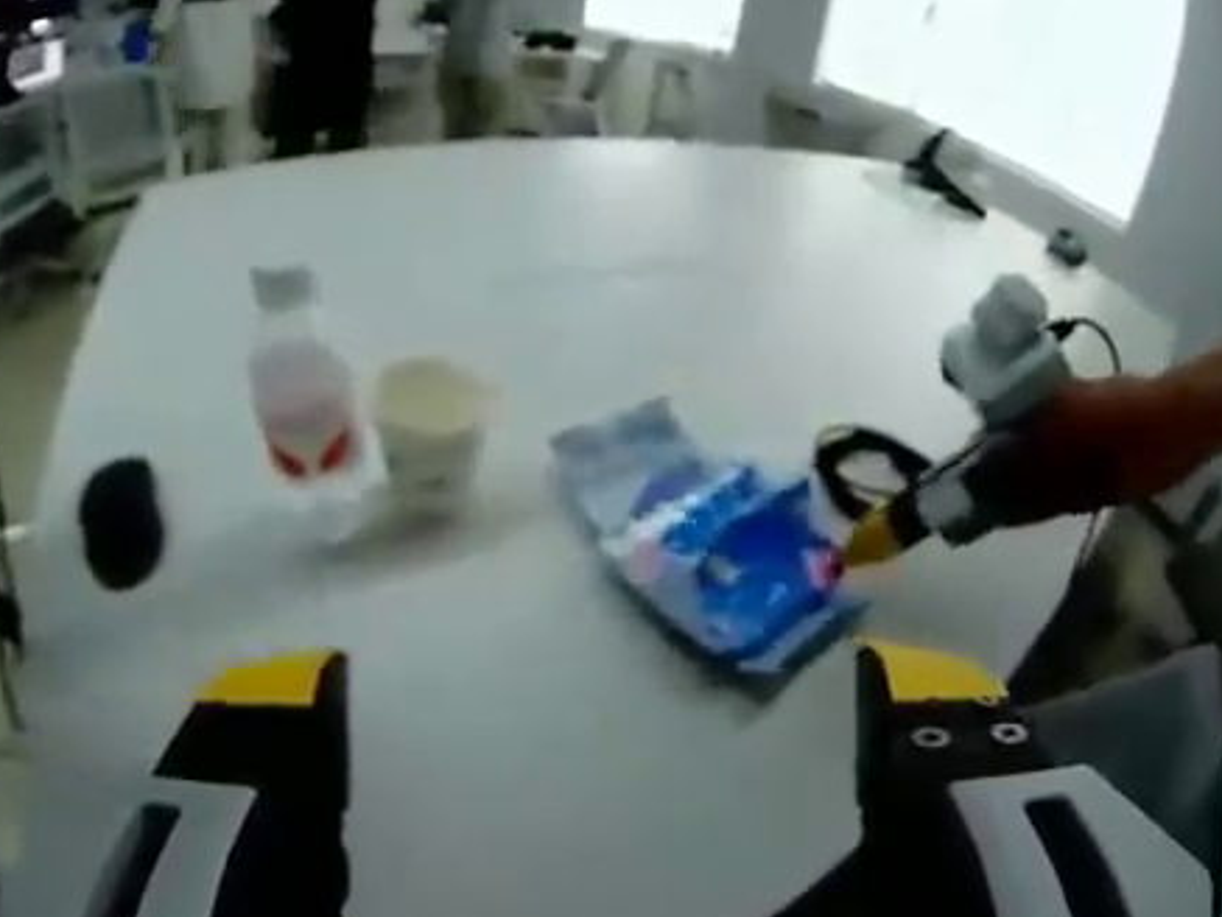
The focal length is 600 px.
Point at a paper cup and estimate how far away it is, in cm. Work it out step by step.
Pixel: (432, 401)
Opposite edges: (432, 359), (432, 513)
Size in the image = 513 − 359 = 154 px
True size ≈ 9.3 cm
Distance from the camera = focal length × true size / size in the image = 600 × 9.3 / 154 = 36.2 cm
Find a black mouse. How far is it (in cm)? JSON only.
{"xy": [121, 513], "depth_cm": 27.8}
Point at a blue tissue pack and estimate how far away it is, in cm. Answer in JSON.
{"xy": [711, 538], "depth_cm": 34.9}
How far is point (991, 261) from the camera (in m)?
1.08
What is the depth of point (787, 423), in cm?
49.7
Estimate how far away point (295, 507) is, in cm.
34.4
